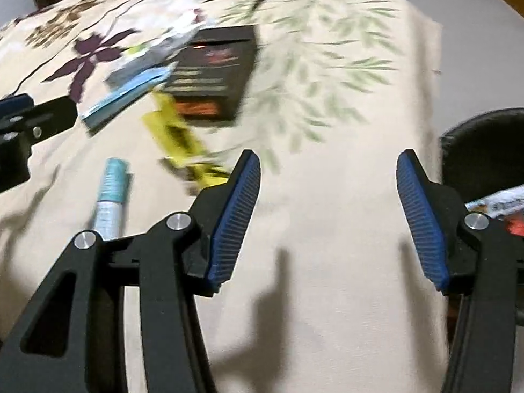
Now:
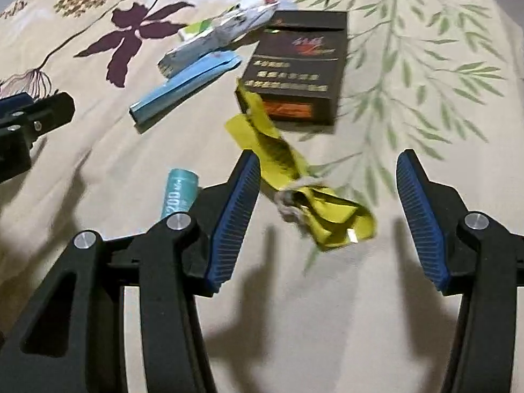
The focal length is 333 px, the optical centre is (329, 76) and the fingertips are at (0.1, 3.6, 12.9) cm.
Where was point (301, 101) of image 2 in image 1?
[206, 100]
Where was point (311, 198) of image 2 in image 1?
[201, 172]
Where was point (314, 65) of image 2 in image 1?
[220, 70]
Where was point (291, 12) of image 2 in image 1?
[210, 29]
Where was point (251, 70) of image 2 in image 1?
[171, 78]
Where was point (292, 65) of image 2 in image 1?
[203, 72]
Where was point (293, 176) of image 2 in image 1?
[191, 158]
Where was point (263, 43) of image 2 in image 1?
[183, 57]
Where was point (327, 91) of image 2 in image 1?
[225, 90]
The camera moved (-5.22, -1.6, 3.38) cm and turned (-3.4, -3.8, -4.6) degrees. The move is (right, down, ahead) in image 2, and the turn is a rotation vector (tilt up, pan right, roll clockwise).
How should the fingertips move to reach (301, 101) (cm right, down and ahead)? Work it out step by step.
Same point in image 1: (206, 100)
Lens distortion: too large to triangulate
Depth ≈ 17.7 cm
Right of the camera = (x − centre x) × depth / focal length = (301 − 329) × 17.7 / 333 = -1.5 cm
Down from the camera = (y − centre y) × depth / focal length = (101 − 76) × 17.7 / 333 = 1.3 cm
From the fingertips = (right, down, depth) − fingertips = (-1.5, 1.3, 17.7) − (0.1, 3.6, 12.9) = (-1.6, -2.3, 4.8) cm
Is that point where the fingertips would close? no
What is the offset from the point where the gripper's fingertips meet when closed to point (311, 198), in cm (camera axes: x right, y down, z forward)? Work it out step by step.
Same point in image 1: (201, 172)
Lens distortion: too large to triangulate
Depth ≈ 13.5 cm
Right of the camera ≈ -0.8 cm
Down from the camera ≈ 5.2 cm
From the fingertips = (right, down, depth) − fingertips = (-0.8, 5.2, 13.5) − (0.1, 3.6, 12.9) = (-0.9, 1.6, 0.6) cm
Is that point where the fingertips would close? maybe
